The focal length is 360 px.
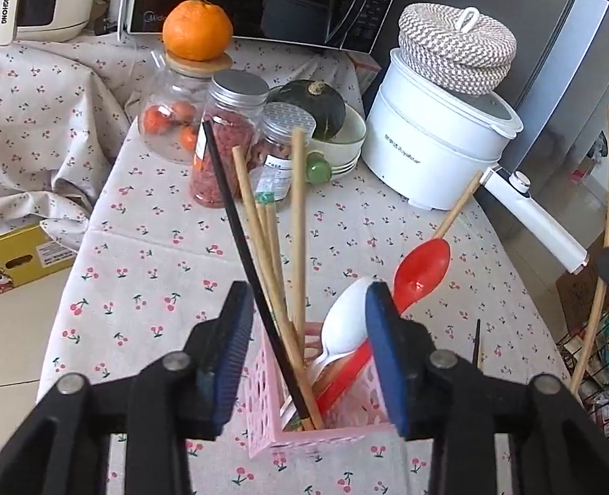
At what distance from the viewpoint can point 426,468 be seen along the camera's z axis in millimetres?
266

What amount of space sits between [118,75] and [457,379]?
55.0cm

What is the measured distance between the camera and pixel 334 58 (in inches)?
25.55

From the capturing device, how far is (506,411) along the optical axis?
6.8 centimetres

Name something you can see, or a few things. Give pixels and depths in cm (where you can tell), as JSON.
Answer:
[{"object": "pink slotted basket", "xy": [265, 396]}, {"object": "orange", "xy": [196, 29], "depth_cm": 32.0}, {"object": "basket stand spice jars", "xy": [230, 126], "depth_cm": 32.6}, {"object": "red spoon", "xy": [421, 270], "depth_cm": 20.1}, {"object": "white spoon", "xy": [344, 319], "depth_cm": 20.5}, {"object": "white pot", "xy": [436, 149], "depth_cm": 44.7}]

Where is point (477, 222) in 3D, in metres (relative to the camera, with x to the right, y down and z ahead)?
(0.291, -0.036, 0.560)

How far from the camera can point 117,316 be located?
0.910 ft

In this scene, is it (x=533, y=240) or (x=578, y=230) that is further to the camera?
(x=578, y=230)

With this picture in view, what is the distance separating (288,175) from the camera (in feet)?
1.254

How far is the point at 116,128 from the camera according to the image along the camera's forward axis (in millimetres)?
483

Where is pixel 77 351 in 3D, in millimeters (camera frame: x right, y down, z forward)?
(-182, 90, 243)

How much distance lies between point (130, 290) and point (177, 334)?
58mm

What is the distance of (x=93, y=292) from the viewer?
0.917 ft

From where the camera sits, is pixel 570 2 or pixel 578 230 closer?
pixel 570 2

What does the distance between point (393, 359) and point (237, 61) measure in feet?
1.867

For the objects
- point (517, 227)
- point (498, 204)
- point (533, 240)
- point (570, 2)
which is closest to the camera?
point (570, 2)

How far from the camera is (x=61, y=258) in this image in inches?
21.90

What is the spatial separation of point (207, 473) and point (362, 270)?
0.895 feet
